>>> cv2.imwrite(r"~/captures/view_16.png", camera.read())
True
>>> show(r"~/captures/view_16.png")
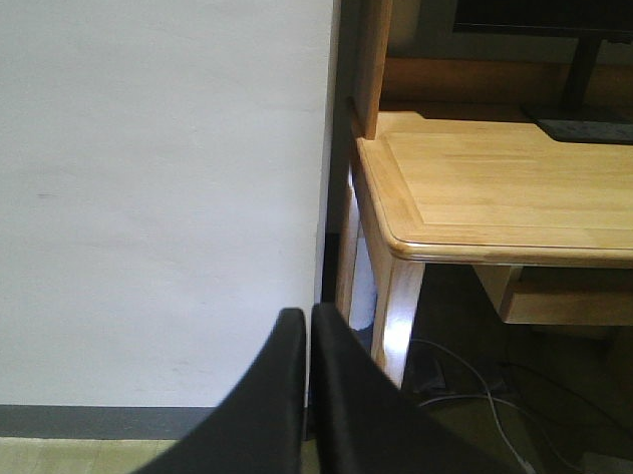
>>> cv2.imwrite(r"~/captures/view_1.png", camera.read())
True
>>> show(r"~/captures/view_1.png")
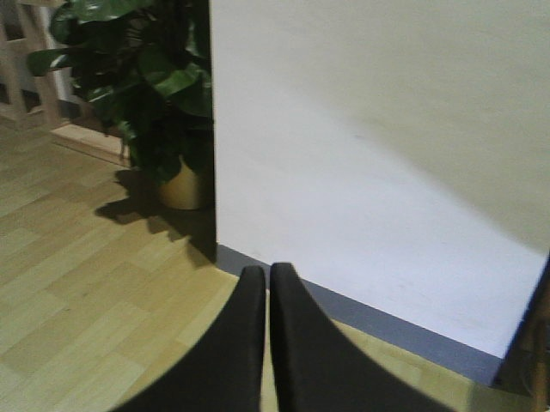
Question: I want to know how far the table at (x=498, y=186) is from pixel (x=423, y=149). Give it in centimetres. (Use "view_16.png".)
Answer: 10.6 cm

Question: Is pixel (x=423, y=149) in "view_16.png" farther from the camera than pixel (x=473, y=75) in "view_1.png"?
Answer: no

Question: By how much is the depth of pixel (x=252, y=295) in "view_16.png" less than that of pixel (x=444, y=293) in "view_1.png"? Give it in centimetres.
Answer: 25.3 cm

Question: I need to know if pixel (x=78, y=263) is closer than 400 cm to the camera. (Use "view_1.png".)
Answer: yes

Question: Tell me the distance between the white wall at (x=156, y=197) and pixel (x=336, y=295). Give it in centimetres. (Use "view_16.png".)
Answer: 43.6 cm

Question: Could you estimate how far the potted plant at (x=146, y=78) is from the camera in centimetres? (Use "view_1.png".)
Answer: 127.1 cm

